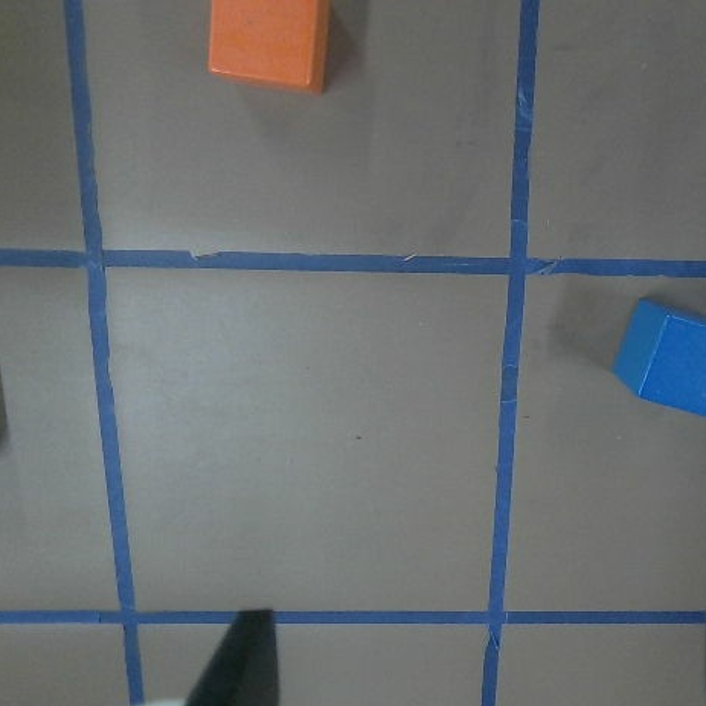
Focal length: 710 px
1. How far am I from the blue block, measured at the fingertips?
From the fingertips, the distance to the blue block comes to 26.2 centimetres.
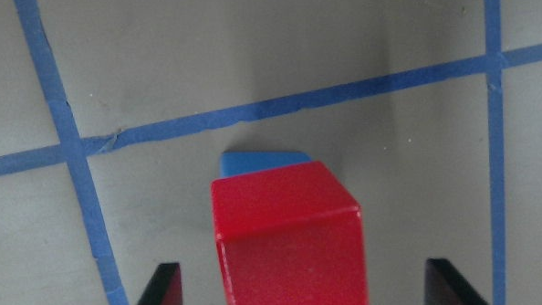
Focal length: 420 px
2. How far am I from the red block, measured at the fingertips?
From the fingertips, the distance to the red block comes to 3.2 centimetres.
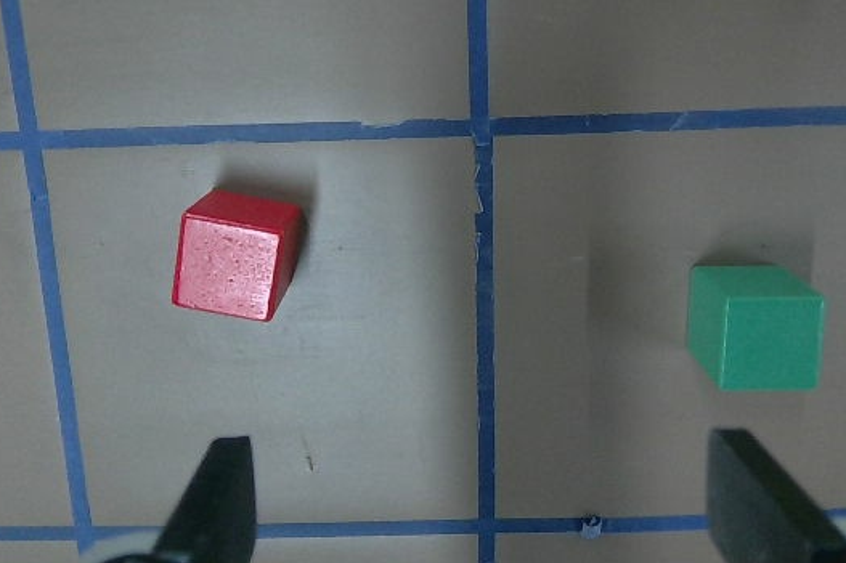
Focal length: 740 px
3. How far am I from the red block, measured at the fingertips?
From the fingertips, the distance to the red block comes to 21.7 centimetres.
